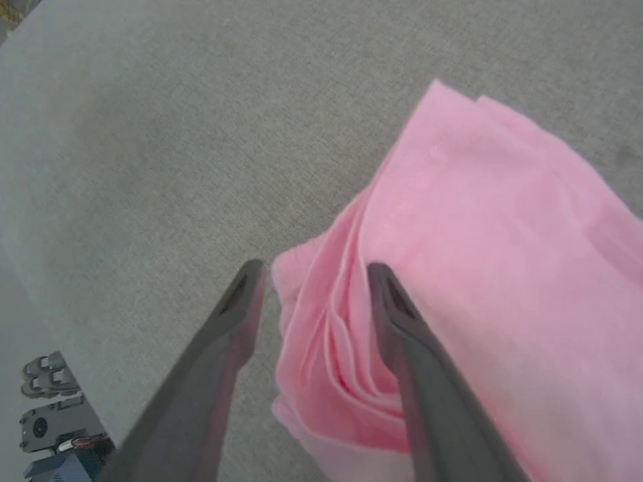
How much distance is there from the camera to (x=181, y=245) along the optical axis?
17.4cm

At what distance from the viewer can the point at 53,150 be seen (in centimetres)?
21.8

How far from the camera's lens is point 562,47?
15.6 cm

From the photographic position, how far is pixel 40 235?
206 millimetres

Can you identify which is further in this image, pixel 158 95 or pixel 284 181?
pixel 158 95

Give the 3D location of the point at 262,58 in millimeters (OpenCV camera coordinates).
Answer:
(-34, -107, 191)

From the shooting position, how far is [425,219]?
0.14 metres

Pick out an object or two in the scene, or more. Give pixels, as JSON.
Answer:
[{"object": "garment", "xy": [511, 268]}]

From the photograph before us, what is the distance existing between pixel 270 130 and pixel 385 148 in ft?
0.20

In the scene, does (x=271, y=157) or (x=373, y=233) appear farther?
(x=271, y=157)

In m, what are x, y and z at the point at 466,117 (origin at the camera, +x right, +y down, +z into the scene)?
(0.061, -0.052, 0.141)

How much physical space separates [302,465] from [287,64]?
20.0cm

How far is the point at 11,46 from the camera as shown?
27.3cm

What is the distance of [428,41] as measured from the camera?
0.17 meters

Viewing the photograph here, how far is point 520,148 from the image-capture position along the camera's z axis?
139 mm

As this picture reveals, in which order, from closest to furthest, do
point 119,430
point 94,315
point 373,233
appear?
point 373,233 → point 119,430 → point 94,315

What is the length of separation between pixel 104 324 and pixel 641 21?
0.31 meters

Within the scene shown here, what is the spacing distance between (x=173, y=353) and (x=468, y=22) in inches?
8.85
